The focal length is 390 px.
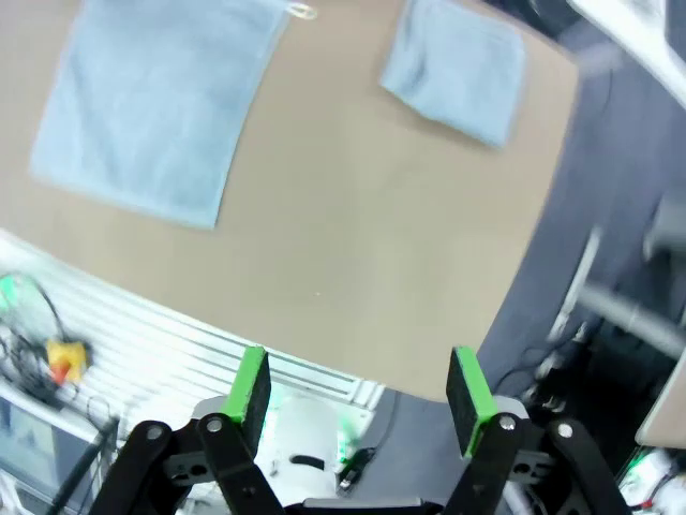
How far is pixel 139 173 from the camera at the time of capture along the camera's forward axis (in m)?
0.485

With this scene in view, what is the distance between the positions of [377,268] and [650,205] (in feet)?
5.800

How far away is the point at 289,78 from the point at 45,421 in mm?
873

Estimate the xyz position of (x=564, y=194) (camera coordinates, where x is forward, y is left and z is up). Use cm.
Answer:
(143.5, -92.0, 29.0)

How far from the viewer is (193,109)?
473 millimetres

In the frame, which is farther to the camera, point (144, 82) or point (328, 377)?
point (328, 377)

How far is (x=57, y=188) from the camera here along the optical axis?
47.5 cm

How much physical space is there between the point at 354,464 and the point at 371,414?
0.357 ft

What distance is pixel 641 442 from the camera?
886 mm

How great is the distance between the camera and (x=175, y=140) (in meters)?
0.480

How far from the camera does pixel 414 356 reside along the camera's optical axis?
0.579 metres

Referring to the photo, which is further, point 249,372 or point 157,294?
point 157,294

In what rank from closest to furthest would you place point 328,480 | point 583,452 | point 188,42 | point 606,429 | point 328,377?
point 583,452 → point 188,42 → point 328,480 → point 328,377 → point 606,429

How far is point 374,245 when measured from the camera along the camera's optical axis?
21.09 inches

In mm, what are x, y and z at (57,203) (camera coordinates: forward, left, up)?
(479, 445, 94)

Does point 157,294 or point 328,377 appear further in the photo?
point 328,377

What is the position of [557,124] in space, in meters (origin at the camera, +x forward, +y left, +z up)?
(0.521, -0.335, 0.219)

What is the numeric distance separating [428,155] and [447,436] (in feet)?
5.009

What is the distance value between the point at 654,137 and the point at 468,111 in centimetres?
171.7

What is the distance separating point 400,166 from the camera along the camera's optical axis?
20.29 inches

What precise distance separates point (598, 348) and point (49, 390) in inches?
78.33

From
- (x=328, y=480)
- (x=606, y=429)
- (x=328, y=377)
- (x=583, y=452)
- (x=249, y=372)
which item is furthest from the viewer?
(x=606, y=429)

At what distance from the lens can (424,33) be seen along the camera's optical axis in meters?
0.457
